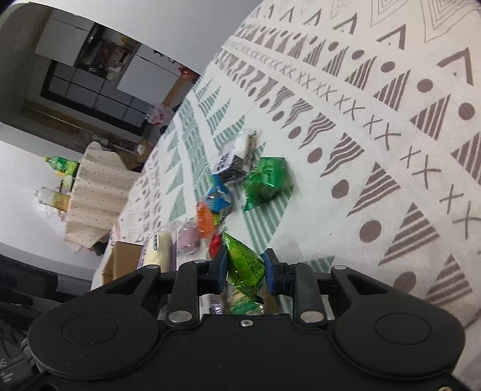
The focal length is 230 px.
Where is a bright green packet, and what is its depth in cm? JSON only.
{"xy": [268, 178], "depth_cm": 20.6}
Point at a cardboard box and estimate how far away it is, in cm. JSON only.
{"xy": [124, 257], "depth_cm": 31.1}
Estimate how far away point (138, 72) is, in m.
2.13
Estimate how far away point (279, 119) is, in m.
0.27
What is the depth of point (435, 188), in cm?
11.2
